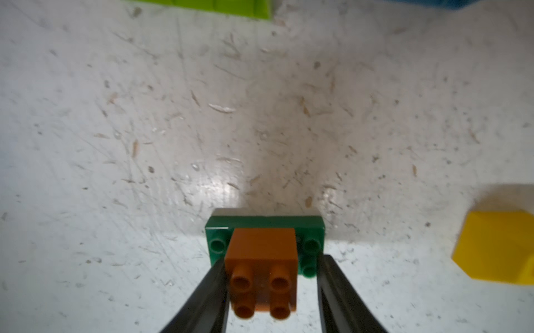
Is the straight-line separation between the brown brick located at [261, 250] and the gripper's fingertips at most 40 millimetres? Return JSON.

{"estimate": true}

Going from the brown brick located at [261, 250] to the longer green brick located at [264, 223], what are the camera-frame left/right, up/down and forward/back distances? (in millimetres) Roughly is fine. Use signs: + is right and down and forward. Return JSON.

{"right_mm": 1, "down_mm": -5, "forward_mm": 19}

